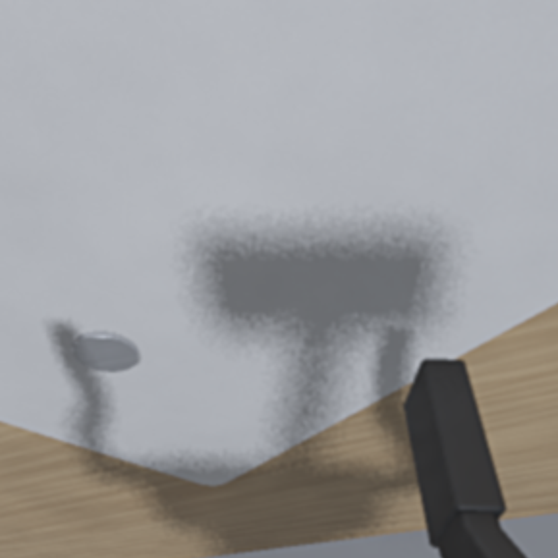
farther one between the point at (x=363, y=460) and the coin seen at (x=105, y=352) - The point at (x=363, y=460).
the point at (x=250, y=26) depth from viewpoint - 115 mm.
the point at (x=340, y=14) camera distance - 114 mm.
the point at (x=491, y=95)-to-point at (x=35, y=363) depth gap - 82 mm.
